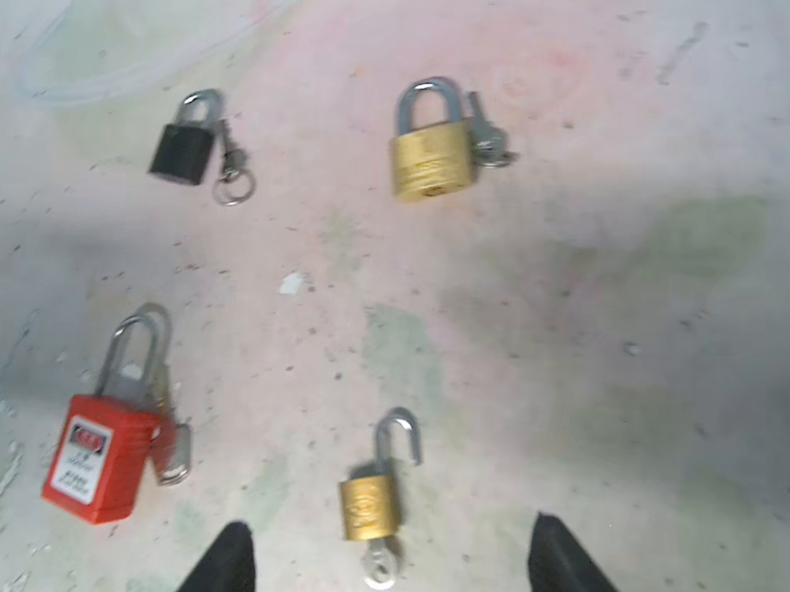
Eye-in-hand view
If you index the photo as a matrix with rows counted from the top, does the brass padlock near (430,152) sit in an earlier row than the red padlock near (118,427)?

yes

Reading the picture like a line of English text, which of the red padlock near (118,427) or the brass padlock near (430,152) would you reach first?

the red padlock

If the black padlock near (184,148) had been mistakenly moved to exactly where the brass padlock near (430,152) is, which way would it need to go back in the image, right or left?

left

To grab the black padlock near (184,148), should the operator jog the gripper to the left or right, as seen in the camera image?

left

